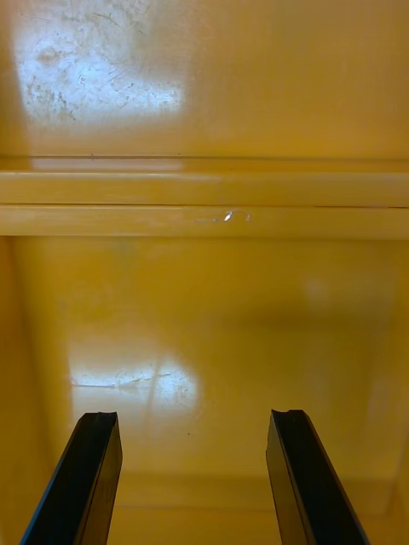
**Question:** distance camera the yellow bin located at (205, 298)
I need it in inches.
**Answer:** 9.4 in

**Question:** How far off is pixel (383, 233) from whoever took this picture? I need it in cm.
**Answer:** 15.4 cm

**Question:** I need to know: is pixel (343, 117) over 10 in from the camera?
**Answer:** Nope

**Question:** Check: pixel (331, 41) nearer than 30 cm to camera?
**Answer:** Yep

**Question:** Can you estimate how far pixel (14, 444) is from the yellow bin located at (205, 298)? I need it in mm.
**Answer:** 180 mm

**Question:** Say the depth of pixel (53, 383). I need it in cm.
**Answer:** 26.6 cm

